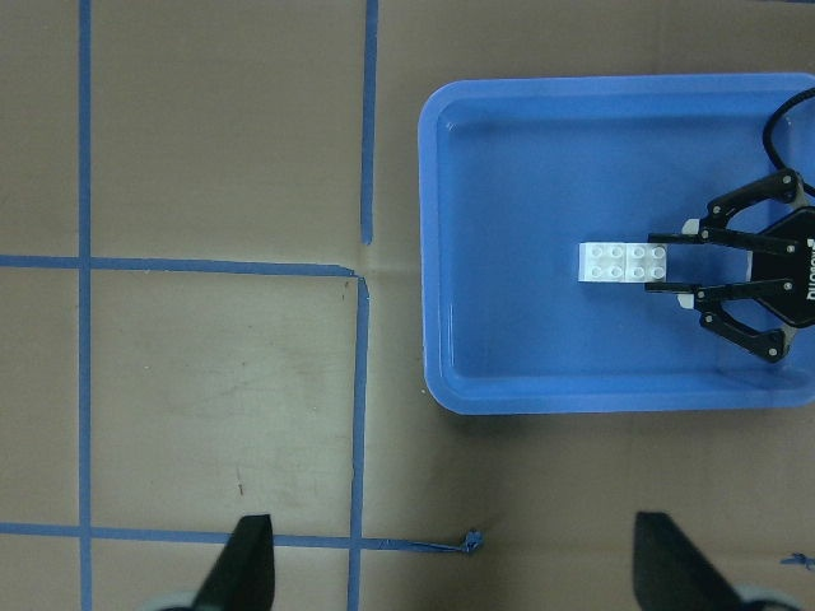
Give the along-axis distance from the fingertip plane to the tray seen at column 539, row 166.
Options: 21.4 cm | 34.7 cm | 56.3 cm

34.7 cm

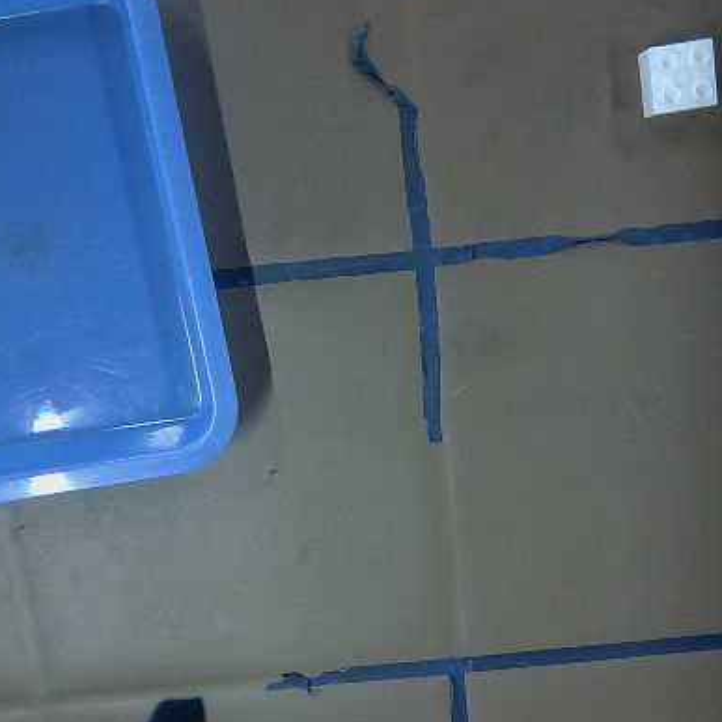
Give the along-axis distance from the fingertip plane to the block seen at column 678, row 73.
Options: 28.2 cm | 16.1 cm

28.2 cm

